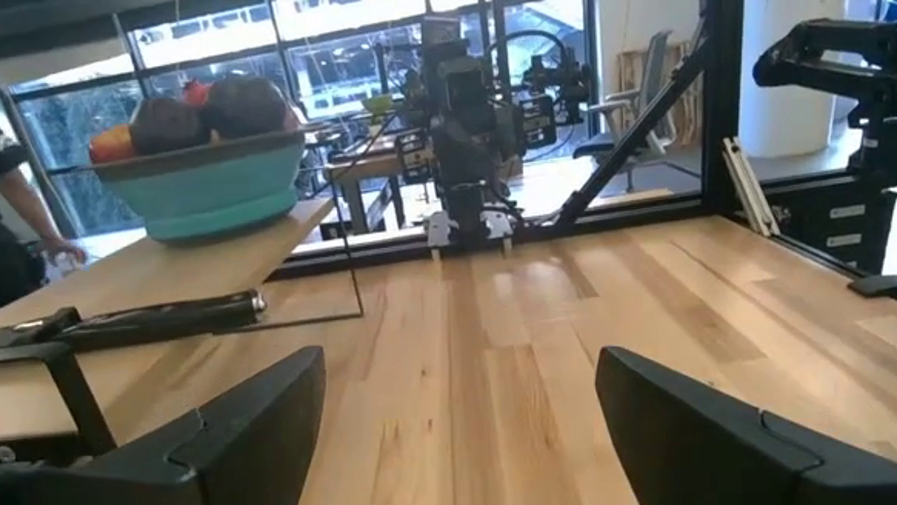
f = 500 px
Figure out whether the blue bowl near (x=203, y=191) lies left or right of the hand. Left.
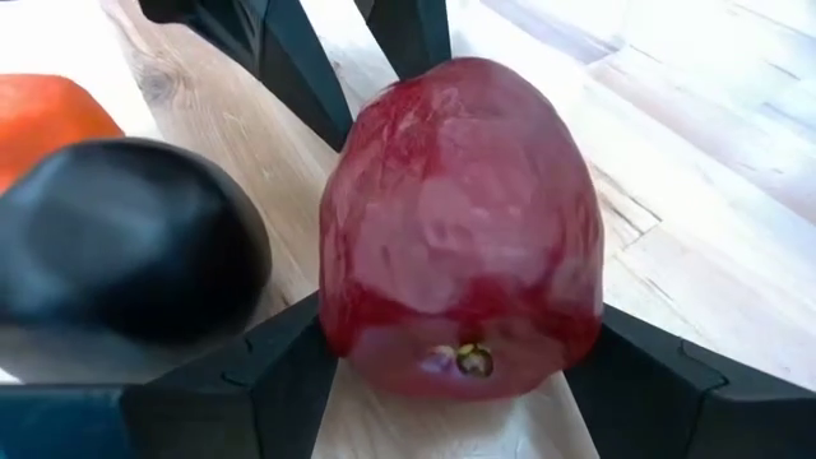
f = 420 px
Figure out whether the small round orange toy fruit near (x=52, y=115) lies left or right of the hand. Left.
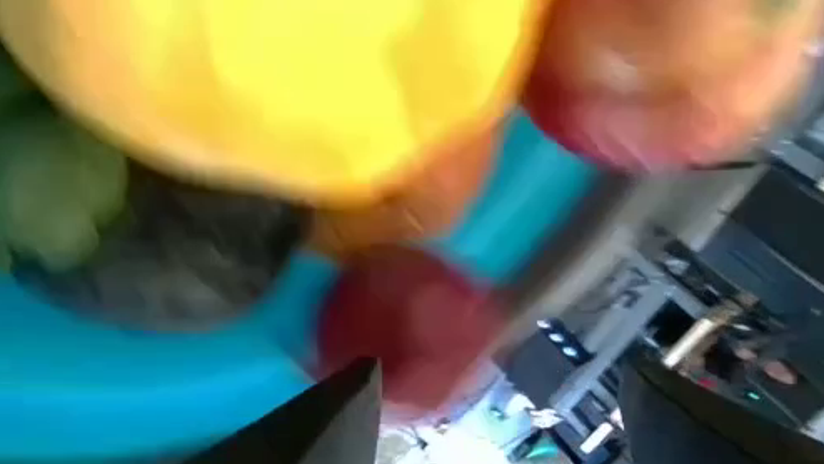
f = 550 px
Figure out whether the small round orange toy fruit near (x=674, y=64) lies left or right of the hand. Right.
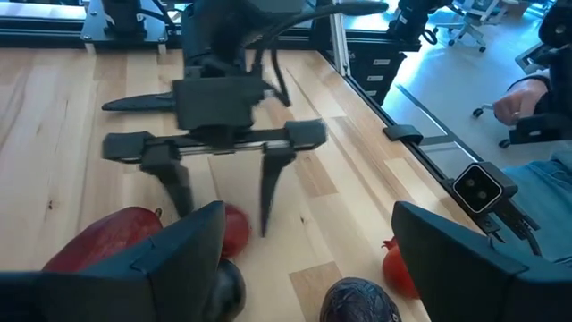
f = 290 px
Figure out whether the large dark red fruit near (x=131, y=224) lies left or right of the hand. Left.
